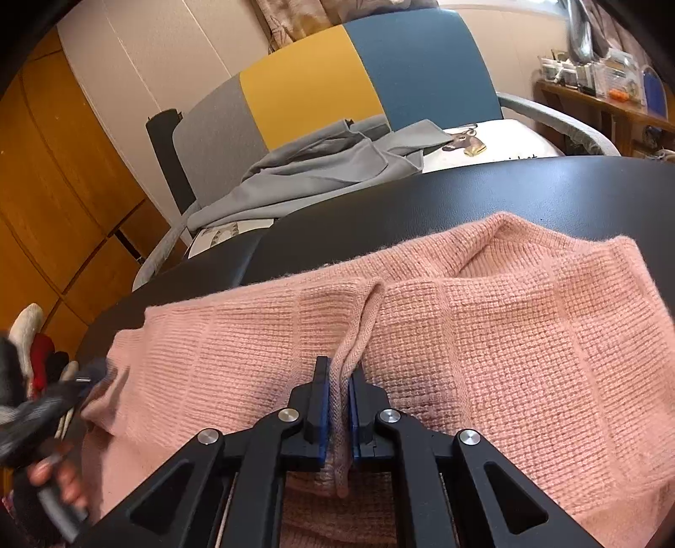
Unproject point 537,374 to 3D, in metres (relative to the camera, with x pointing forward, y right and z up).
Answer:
(0.090, 0.094, -0.038)

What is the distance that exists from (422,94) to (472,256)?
2.341 ft

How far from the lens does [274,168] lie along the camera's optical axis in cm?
64.3

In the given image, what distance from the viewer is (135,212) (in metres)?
1.052

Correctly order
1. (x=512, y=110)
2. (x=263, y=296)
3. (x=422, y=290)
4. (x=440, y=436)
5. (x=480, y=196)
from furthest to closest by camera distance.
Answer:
(x=512, y=110) > (x=480, y=196) > (x=263, y=296) > (x=422, y=290) > (x=440, y=436)

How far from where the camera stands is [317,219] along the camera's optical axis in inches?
11.50

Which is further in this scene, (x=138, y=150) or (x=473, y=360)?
(x=138, y=150)

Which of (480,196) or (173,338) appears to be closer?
(173,338)

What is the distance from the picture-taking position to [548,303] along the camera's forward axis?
10.3 centimetres

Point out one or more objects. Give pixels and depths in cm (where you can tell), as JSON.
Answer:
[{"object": "cluttered shelf", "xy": [607, 84]}, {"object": "black round table", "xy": [464, 194], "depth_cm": 21.9}, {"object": "pink knitted sweater", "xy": [484, 328], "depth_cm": 10.9}]

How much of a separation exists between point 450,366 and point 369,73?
2.643 feet

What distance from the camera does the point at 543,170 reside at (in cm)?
19.7

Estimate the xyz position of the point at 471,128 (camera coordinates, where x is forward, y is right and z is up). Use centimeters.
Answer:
(48.5, 33.6, 41.5)

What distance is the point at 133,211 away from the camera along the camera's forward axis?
1036 mm

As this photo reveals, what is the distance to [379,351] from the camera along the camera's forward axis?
0.117 meters

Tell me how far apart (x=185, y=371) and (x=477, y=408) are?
0.178m

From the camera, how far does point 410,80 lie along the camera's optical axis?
537 mm

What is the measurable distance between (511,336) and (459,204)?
0.154m
